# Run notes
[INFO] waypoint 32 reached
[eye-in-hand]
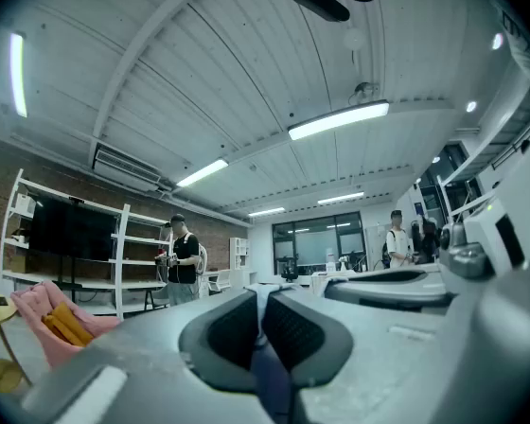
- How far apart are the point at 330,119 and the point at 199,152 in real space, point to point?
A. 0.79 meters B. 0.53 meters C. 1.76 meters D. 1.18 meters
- C. 1.76 meters
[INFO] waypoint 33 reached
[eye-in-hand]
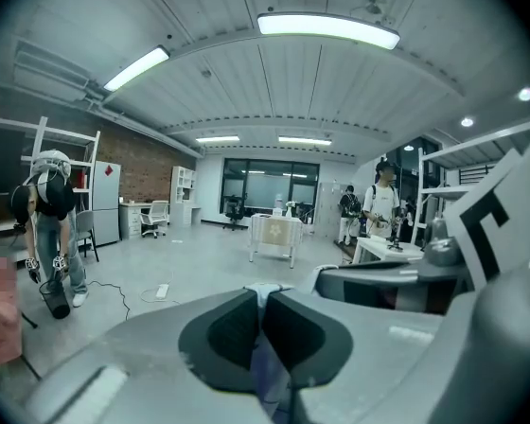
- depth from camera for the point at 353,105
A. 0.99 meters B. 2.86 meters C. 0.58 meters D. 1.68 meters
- D. 1.68 meters
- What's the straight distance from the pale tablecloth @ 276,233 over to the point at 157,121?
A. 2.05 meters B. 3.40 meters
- B. 3.40 meters
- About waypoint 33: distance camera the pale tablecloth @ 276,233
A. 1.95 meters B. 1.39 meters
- A. 1.95 meters
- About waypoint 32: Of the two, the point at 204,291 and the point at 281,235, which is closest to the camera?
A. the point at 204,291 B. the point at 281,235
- A. the point at 204,291
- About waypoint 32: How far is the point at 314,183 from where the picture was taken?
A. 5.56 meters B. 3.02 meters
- B. 3.02 meters
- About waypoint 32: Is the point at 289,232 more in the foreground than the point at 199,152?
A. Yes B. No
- B. No
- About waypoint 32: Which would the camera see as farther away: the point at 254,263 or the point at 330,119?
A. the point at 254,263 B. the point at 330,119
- A. the point at 254,263
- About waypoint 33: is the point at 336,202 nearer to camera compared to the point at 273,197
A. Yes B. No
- A. Yes
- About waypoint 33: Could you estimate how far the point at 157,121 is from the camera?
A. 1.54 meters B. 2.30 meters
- B. 2.30 meters
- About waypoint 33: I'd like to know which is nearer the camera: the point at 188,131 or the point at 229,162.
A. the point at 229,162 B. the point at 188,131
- B. the point at 188,131
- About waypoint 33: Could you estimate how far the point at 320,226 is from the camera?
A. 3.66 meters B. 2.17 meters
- A. 3.66 meters
